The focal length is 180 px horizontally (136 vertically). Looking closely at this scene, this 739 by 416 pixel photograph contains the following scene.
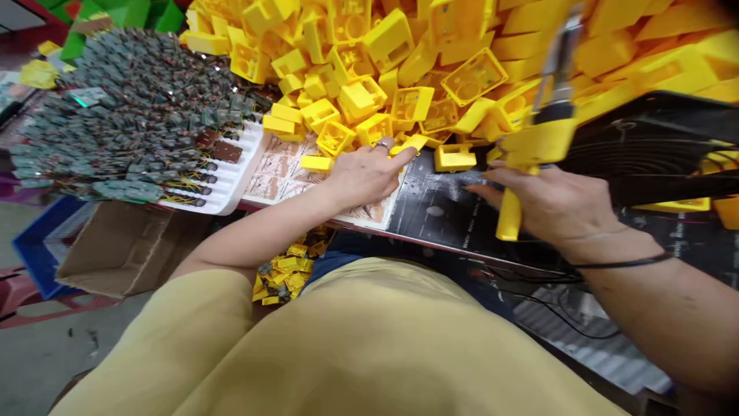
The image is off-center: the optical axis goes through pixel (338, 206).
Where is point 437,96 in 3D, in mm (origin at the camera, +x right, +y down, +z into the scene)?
(129, -190, 240)

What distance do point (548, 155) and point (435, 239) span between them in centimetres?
16.1

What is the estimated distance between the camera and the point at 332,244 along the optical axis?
1.514 feet

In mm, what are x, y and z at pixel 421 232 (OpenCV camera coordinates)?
(115, 47, 254)

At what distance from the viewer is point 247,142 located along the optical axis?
0.310 meters

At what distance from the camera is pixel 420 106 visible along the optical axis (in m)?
0.216

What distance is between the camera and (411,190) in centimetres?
26.9

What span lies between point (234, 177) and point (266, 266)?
0.305m

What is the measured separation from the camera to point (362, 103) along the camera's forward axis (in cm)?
22.5

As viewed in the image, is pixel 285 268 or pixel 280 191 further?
pixel 285 268

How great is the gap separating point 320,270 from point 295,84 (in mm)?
450

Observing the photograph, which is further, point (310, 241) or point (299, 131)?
point (310, 241)

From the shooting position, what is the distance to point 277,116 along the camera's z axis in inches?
10.28

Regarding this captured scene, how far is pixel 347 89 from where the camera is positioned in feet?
0.732

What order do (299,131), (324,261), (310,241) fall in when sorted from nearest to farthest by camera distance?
(299,131) < (324,261) < (310,241)

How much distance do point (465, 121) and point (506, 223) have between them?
0.158m

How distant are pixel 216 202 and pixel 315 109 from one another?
239mm

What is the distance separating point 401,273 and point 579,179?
25.4 centimetres

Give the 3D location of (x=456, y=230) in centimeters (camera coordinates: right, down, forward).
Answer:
(15.7, 4.2, 24.7)

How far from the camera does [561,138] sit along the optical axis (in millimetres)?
126

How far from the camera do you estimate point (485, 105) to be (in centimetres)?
20.3

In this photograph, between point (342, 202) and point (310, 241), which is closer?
point (342, 202)

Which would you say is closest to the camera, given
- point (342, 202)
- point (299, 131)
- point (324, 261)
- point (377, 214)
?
point (342, 202)
